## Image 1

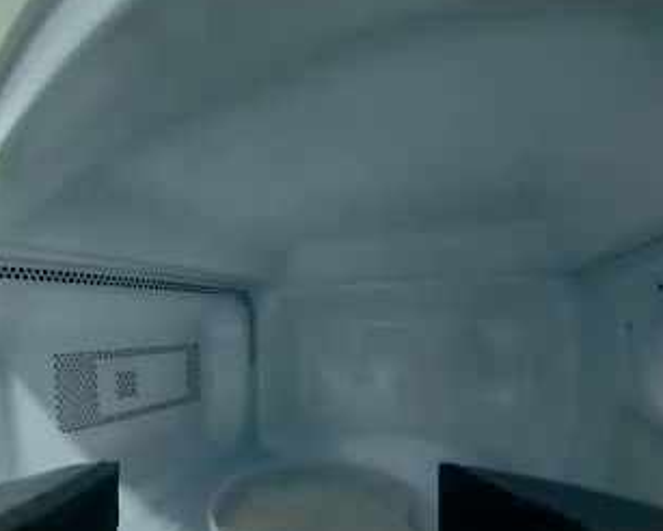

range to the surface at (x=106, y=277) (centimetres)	17.1
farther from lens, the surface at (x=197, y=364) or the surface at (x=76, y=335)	surface at (x=197, y=364)
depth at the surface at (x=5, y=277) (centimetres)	11.2
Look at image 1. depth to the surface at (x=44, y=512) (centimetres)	3.5
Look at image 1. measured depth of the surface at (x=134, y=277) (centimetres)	18.9
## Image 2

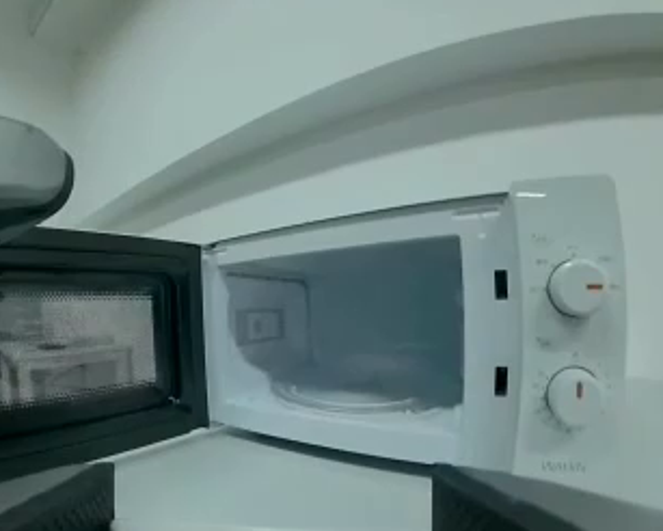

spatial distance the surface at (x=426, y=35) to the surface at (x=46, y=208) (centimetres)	83.2
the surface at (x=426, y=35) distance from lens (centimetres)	67.4
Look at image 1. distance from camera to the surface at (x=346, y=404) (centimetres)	27.8
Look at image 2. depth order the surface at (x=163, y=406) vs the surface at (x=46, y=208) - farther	surface at (x=163, y=406)
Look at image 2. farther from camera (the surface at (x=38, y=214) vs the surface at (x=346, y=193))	surface at (x=346, y=193)
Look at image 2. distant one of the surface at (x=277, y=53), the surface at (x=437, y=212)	surface at (x=277, y=53)
